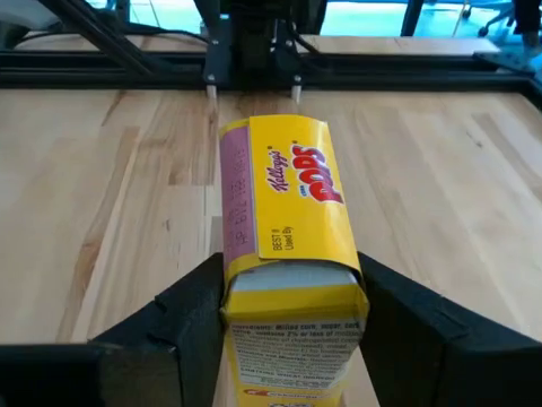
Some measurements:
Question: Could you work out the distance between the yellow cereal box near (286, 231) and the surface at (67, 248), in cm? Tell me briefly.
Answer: The distance from the yellow cereal box near (286, 231) to the surface at (67, 248) is 26.0 cm.

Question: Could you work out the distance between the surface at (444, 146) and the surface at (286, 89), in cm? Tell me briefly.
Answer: The distance from the surface at (444, 146) to the surface at (286, 89) is 20.4 cm.

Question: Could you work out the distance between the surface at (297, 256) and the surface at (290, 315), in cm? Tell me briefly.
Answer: The distance from the surface at (297, 256) to the surface at (290, 315) is 1.5 cm.

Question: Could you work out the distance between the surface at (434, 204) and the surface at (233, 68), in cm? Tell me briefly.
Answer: The distance from the surface at (434, 204) to the surface at (233, 68) is 29.1 cm.

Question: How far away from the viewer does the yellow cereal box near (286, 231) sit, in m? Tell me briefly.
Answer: The range from the camera to the yellow cereal box near (286, 231) is 0.091 m.

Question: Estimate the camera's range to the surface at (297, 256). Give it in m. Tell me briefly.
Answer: From the lens, the surface at (297, 256) is about 0.086 m away.

